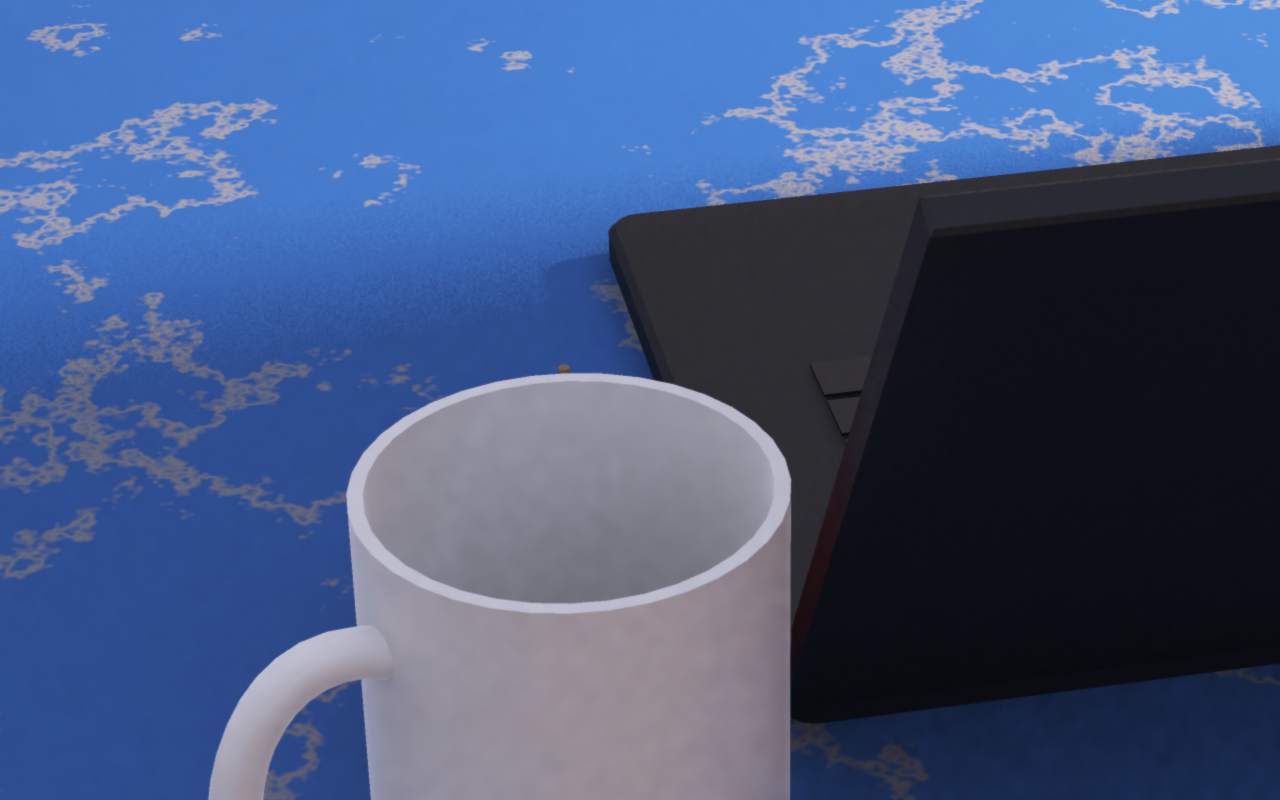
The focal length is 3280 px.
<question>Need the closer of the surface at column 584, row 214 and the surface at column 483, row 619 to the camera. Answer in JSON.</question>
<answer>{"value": "surface at column 483, row 619"}</answer>
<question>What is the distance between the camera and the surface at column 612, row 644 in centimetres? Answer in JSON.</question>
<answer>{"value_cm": 57.8}</answer>
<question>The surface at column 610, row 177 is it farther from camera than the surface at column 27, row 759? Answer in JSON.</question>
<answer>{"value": true}</answer>
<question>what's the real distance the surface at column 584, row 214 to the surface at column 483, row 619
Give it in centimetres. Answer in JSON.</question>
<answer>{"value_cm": 37.6}</answer>
